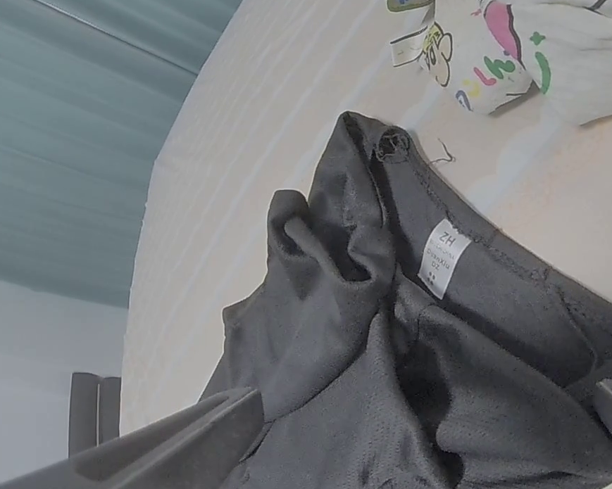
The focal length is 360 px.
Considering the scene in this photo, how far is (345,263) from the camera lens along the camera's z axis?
18.0 cm

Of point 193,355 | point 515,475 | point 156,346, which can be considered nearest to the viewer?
point 515,475

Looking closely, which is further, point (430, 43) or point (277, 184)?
point (277, 184)

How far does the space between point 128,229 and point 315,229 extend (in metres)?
2.08

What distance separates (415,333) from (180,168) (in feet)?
2.52

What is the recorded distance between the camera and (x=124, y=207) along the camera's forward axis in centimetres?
191.9

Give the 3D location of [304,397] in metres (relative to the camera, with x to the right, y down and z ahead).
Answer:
(-0.003, 0.080, 0.189)

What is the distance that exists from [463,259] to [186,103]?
1257mm

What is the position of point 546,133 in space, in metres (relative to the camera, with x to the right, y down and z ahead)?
(0.095, -0.045, 0.120)

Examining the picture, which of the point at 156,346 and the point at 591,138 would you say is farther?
the point at 156,346

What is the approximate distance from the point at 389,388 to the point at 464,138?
0.387 feet

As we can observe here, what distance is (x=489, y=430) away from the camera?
0.329ft

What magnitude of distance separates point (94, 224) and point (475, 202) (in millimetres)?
2194

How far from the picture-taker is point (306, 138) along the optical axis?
1.004 feet

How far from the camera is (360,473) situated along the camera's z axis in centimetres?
13.8

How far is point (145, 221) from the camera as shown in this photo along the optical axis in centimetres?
114.0

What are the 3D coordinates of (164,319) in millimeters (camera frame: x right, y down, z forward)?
(-225, 116, 582)

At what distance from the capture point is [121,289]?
2352 mm

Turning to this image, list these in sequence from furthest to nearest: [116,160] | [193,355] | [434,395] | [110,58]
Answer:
[116,160], [110,58], [193,355], [434,395]

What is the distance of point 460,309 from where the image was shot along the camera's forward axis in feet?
0.44

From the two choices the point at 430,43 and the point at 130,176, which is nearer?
the point at 430,43

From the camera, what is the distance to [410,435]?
4.68 inches

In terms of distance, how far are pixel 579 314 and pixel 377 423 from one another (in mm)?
86
